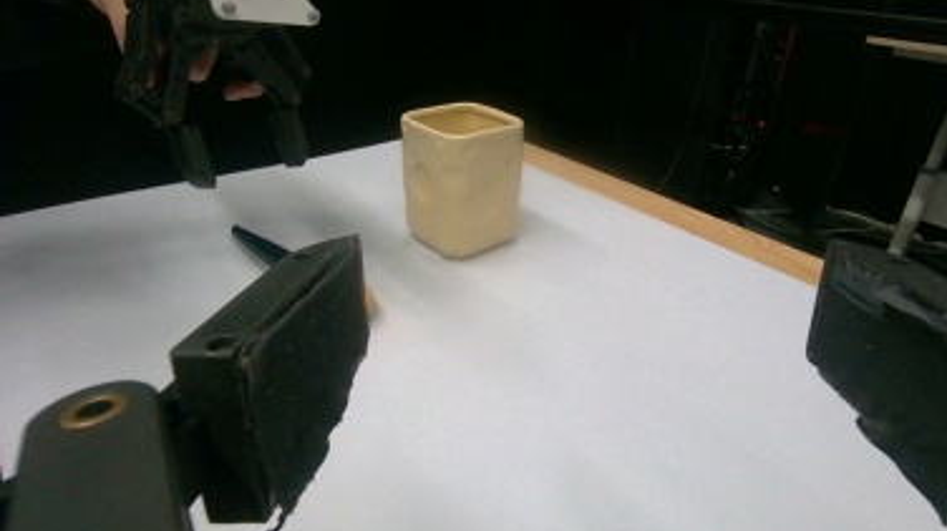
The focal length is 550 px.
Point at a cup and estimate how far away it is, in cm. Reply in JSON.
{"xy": [462, 174], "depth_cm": 41.6}
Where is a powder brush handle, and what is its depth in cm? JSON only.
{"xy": [260, 242], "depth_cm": 43.9}
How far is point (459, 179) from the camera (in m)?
0.42
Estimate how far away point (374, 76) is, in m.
1.34
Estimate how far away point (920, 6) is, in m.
1.42
